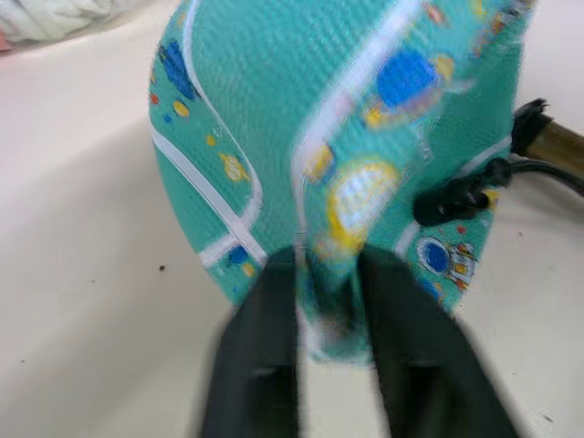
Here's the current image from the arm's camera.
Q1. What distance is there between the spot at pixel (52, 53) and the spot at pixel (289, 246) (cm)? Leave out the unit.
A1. 36.5

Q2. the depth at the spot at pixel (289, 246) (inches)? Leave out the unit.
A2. 3.6

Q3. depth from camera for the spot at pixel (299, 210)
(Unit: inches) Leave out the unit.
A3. 3.3

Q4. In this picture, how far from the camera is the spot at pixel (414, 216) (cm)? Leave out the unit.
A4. 16.4

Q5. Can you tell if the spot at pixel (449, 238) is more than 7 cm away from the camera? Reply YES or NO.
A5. YES

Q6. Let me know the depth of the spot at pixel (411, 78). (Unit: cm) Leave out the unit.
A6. 7.9

